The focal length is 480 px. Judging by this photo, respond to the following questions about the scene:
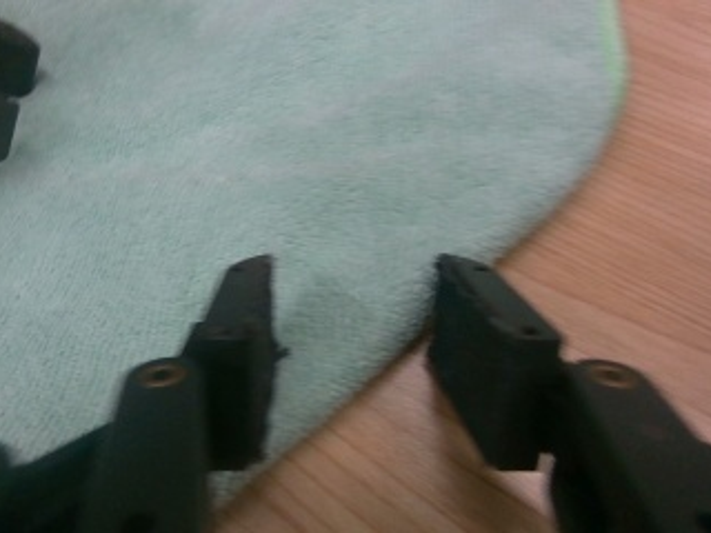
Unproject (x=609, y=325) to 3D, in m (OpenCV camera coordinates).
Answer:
(0.056, 0.013, 0.112)

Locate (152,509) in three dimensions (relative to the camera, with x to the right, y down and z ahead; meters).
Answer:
(-0.020, 0.024, 0.045)

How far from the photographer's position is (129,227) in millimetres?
125

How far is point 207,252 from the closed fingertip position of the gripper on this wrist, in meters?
0.036

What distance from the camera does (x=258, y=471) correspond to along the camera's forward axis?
0.103 metres

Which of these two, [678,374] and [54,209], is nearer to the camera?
[678,374]

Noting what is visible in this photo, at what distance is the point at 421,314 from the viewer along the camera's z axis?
97 mm

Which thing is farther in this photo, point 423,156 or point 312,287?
point 423,156

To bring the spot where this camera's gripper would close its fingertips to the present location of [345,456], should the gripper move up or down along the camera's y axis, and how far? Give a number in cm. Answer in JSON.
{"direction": "down", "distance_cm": 3.5}

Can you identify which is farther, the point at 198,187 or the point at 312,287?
the point at 198,187

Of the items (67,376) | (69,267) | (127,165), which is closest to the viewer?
(67,376)

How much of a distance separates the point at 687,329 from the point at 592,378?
0.193 feet

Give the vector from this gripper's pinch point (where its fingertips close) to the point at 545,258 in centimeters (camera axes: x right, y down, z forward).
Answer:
(4.7, -0.8, 0.8)

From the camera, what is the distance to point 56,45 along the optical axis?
0.180 m

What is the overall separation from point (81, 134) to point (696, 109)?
0.186 m

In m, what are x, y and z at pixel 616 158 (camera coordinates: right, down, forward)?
(0.068, -0.028, 0.133)

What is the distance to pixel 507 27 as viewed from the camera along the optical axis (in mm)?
150

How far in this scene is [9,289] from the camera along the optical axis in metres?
0.117

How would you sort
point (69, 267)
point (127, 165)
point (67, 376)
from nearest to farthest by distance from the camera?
point (67, 376) → point (69, 267) → point (127, 165)

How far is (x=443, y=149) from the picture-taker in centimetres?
12.2

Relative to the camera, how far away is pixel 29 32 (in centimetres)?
18.6

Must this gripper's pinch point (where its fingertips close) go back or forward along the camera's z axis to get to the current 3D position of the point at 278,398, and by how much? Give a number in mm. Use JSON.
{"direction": "back", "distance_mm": 21}

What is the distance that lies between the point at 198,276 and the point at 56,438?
1.72 inches

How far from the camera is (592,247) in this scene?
0.122 meters

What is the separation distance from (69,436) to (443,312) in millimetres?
77

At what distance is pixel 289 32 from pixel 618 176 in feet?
0.370
